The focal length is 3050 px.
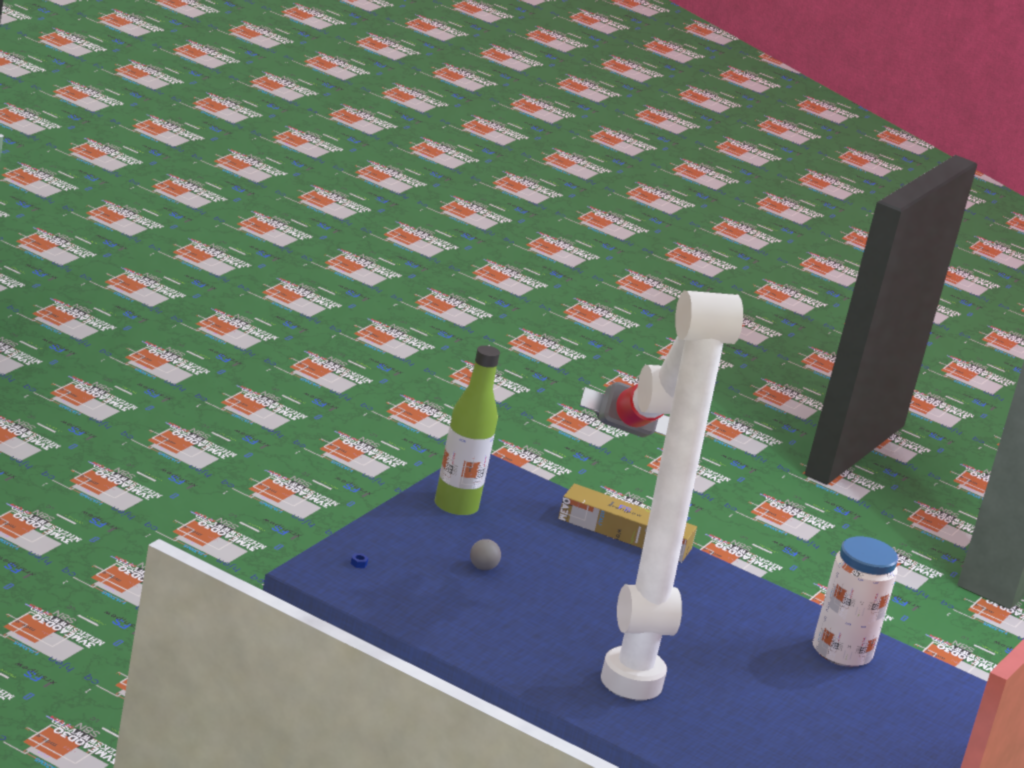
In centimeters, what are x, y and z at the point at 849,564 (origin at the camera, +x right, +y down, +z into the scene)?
(42.3, 22.6, 381.8)

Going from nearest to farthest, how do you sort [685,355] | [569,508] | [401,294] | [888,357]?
[685,355] → [569,508] → [888,357] → [401,294]

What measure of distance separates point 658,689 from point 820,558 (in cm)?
177.4

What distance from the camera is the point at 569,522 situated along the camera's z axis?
4071 millimetres

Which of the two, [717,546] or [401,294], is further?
[401,294]

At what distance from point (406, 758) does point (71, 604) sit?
151.8 cm

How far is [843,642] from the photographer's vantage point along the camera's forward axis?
12.641 feet

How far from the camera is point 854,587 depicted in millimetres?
3819

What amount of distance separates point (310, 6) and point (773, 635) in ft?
12.663

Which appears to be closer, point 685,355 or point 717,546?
point 685,355

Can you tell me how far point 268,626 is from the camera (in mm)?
3482

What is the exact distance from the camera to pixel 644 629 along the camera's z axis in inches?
144.41

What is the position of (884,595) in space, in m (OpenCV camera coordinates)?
(0.469, 0.266, 3.832)

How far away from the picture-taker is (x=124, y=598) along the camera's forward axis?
4882 mm

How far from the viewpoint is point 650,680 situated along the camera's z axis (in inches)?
145.41

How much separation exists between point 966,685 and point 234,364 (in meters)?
2.146

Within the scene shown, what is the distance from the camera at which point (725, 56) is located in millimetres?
7716
